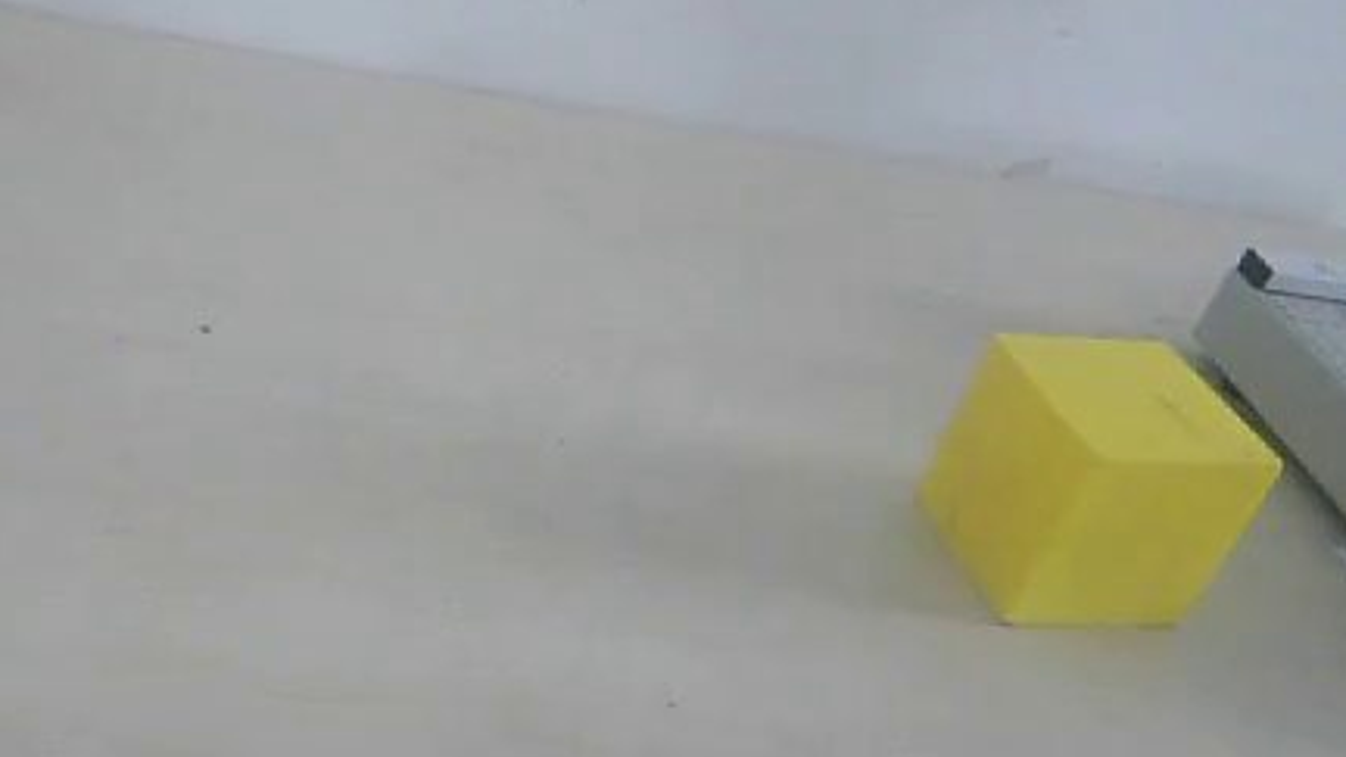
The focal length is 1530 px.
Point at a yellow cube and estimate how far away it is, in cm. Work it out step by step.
Pixel: (1095, 484)
Opposite edges: (965, 404), (1216, 566)
Size in the image = √((1216 - 965)² + (566 - 404)²) = 299 px
Actual size ≈ 8.3 cm
Depth = focal length · actual size / size in the image = 1530 · 8.3 / 299 = 42.5 cm
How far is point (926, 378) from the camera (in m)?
0.548
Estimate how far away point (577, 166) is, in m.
0.632
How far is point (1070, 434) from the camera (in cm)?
41.9
